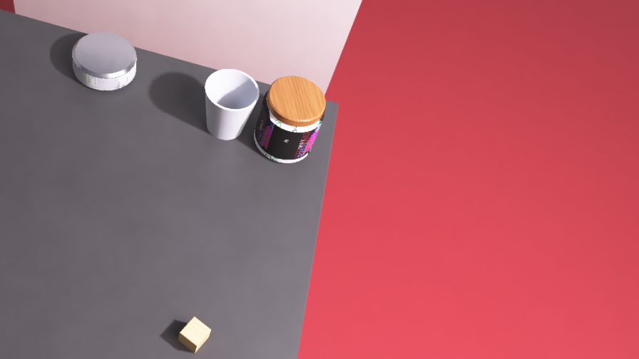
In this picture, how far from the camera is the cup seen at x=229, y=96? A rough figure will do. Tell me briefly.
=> Close to 37 in.
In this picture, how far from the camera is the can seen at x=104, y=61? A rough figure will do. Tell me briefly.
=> Close to 36 in.
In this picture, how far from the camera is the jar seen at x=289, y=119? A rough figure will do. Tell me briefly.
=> Close to 34 in.
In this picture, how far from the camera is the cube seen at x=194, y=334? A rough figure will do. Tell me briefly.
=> Close to 30 in.
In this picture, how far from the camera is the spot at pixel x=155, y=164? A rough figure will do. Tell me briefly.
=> Close to 35 in.
